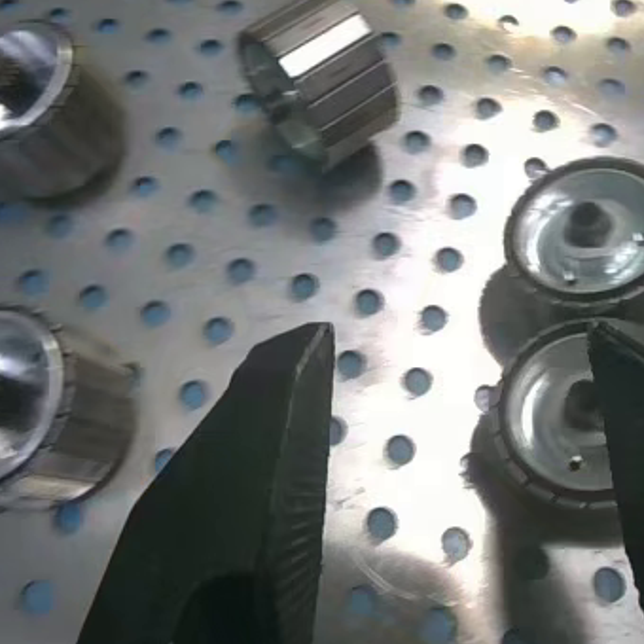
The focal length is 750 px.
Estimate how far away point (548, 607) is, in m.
0.137
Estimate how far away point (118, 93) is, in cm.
19.2
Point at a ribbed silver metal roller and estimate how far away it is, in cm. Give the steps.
Location: (321, 78)
Edges: (282, 8), (365, 146)
Size in the image = sqrt((365 - 282)^2 + (146 - 8)^2) = 161 px
Physical size ≈ 3.5 cm
Depth = focal length * physical size / size in the image = 750 * 3.5 / 161 = 16.3 cm
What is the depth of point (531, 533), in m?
0.143
